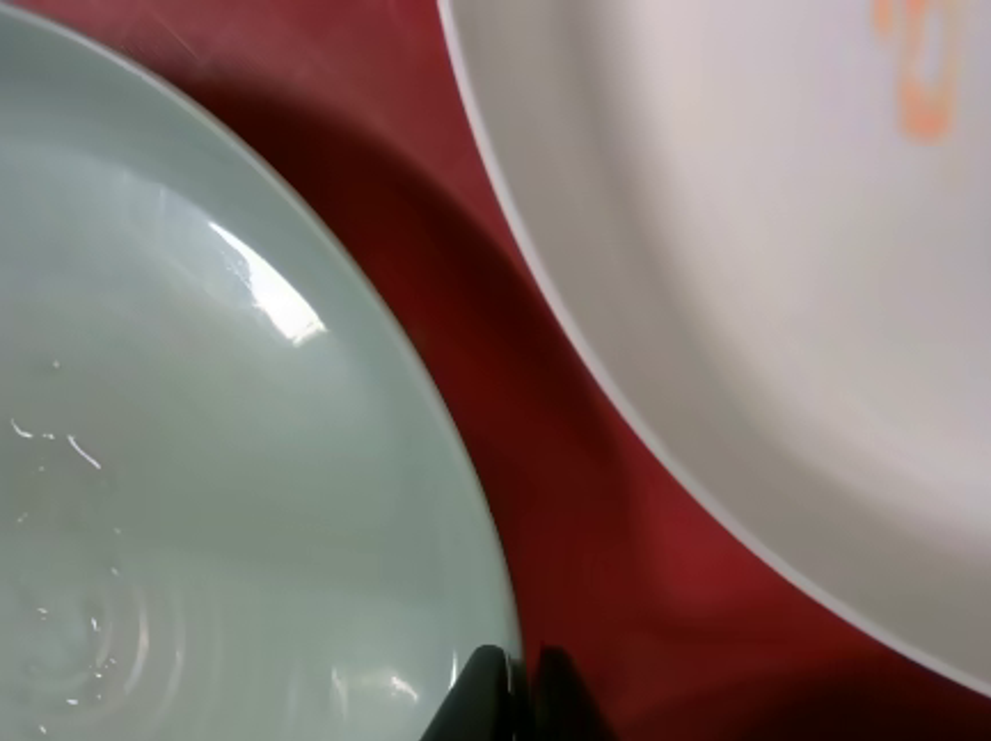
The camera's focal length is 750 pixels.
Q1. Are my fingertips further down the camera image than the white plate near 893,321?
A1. Yes.

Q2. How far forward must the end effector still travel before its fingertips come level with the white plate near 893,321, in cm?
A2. Around 1.6 centimetres forward.

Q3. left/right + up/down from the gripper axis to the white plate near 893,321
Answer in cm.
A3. Shift 4.6 centimetres right and 4.3 centimetres up.

